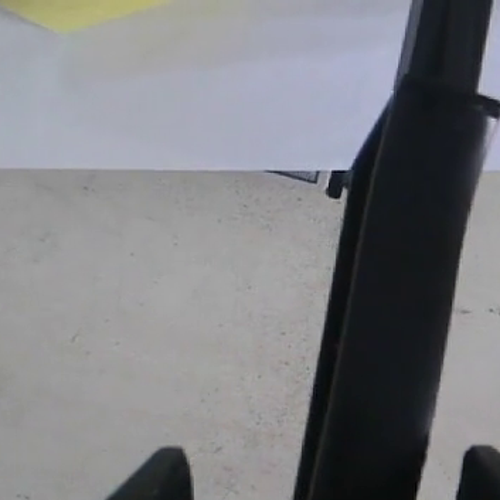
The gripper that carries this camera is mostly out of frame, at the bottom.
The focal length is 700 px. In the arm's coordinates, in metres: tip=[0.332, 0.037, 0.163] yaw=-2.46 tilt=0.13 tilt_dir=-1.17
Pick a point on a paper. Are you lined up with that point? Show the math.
Paper: pixel (186, 84)
Where the gripper would land: (327, 495)
Gap right in the image ≈ -0.044 m
Gap up in the image ≈ 0.077 m
Image right, in the arm's axes = (cos(yaw), sin(yaw)) = (cos(-2.46), sin(-2.46)) = (-0.777, -0.630)
Image up, in the arm's axes = (-sin(yaw), cos(yaw)) = (0.630, -0.777)
Move = gap right × image right + gap up × image up = -0.044 × (-0.777, -0.630) + 0.077 × (0.630, -0.777) = (0.083, -0.032) m
Target = tip + move = (0.332, 0.037) + (0.083, -0.032) = (0.415, 0.005) m
Distance to move = √(0.083² + (-0.032)²) = 0.089 m
Lined up (within 0.02 m)? 0.089 ≥ 0.02, so no
